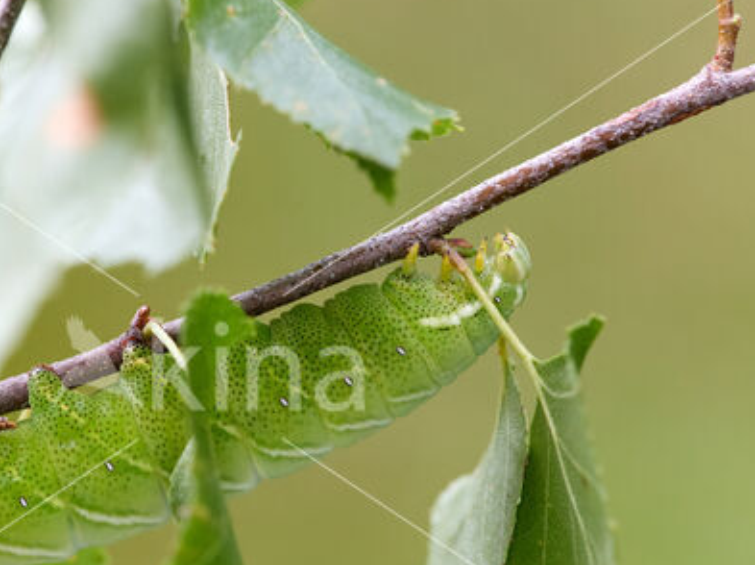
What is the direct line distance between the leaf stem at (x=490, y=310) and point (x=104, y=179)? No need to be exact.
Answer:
2 inches
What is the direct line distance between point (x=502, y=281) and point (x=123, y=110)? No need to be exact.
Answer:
3 inches
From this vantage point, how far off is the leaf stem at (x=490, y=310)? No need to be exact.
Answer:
5 inches
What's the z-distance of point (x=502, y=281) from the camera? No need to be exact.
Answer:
6 inches
